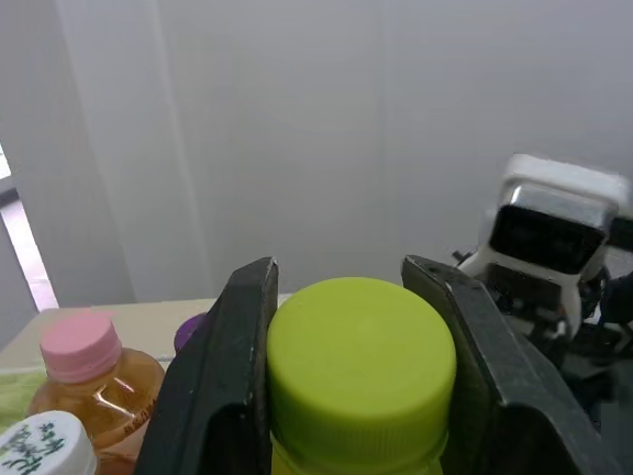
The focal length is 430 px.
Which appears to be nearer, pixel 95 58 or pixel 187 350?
pixel 187 350

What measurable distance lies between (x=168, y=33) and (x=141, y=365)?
95.0cm

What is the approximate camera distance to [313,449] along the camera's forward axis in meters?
0.07

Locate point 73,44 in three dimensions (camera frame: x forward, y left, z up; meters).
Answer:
(0.747, 0.437, 0.346)

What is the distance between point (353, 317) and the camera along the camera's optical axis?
0.08 metres

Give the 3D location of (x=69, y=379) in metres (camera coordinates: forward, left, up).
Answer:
(0.187, 0.109, -0.063)

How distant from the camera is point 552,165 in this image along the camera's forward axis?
0.601 feet

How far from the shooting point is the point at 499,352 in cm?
6.5

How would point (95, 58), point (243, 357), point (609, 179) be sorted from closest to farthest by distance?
point (243, 357)
point (609, 179)
point (95, 58)

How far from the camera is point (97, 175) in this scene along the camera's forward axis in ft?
2.66

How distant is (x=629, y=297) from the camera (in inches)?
11.74

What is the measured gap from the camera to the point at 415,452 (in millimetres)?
68

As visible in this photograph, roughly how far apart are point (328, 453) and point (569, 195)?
0.505ft

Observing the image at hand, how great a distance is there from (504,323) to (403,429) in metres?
0.02

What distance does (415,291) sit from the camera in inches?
3.61

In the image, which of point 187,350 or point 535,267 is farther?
point 535,267

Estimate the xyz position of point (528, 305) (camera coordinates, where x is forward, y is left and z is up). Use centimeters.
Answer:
(20.1, -9.7, -3.1)

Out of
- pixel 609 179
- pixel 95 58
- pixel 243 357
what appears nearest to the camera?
pixel 243 357

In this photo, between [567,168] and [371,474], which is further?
[567,168]

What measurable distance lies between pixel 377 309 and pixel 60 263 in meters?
0.98

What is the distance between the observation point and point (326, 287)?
83 mm
